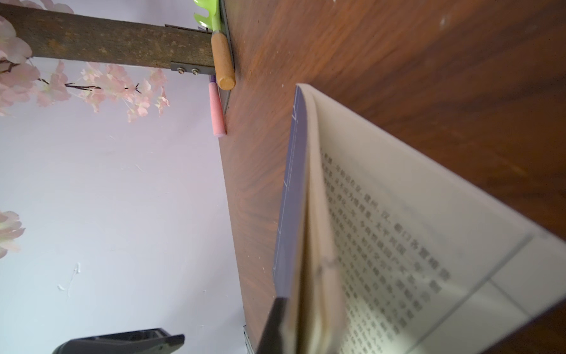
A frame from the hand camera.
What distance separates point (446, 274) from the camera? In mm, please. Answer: 71 millimetres.
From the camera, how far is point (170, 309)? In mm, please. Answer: 535 millimetres.
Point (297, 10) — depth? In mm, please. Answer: 137 millimetres.
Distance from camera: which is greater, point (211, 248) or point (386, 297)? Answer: Point (211, 248).
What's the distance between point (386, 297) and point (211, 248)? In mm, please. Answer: 552 millimetres.
